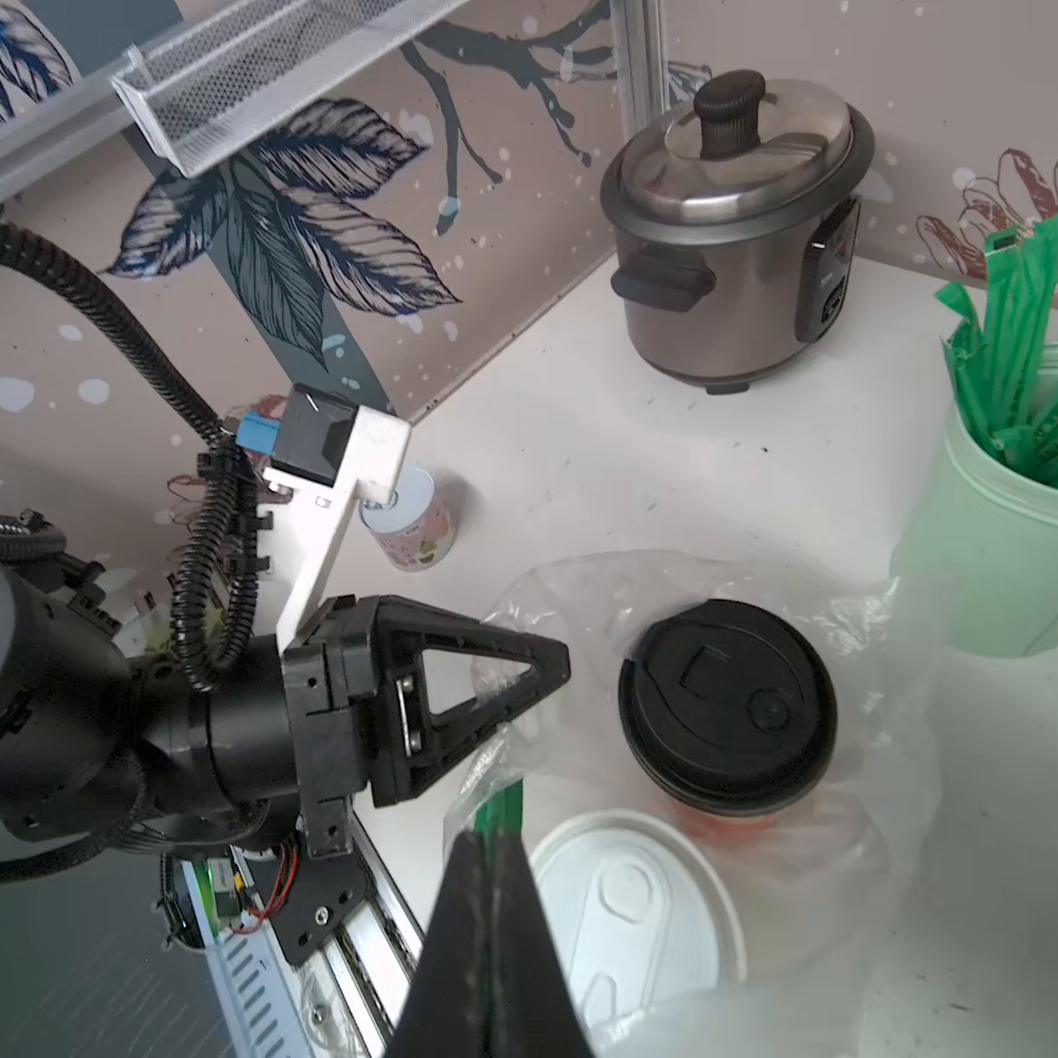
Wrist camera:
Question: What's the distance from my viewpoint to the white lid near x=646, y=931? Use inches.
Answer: Around 8.4 in.

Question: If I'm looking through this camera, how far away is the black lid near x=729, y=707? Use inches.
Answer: Around 9.6 in.

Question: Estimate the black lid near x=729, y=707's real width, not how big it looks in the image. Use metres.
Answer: Around 0.086 m.

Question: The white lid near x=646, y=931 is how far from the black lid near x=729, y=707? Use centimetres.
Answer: Around 8.4 cm.

